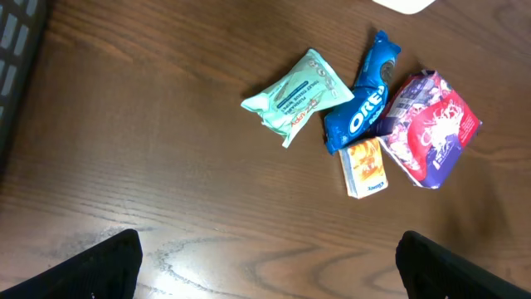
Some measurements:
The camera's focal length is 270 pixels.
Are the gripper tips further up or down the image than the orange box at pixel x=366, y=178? down
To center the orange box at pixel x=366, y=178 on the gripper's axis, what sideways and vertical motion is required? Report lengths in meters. right: 0.133 m / down: 0.123 m
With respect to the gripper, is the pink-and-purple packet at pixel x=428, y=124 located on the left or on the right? right
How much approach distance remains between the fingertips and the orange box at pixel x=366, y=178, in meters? 0.239 m
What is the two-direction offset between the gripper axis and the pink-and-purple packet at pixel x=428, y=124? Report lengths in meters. right: 0.213 m / down: 0.054 m
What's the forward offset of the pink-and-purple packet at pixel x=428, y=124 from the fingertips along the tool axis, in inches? 10.3 in
